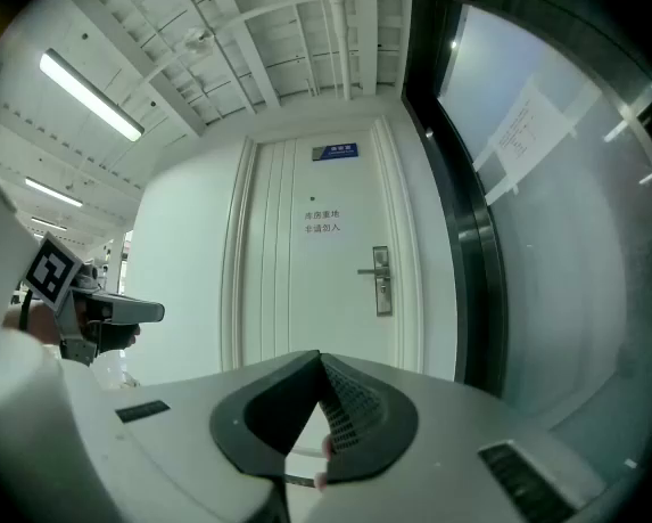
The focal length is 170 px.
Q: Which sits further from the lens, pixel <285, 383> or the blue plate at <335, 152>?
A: the blue plate at <335, 152>
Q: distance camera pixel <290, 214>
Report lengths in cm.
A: 94.4 centimeters
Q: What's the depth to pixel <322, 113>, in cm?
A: 107.8 centimeters
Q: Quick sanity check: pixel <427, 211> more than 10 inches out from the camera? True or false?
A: true
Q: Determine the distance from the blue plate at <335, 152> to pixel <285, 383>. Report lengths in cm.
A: 120.9 centimeters
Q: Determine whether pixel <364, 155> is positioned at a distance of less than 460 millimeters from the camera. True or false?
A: false
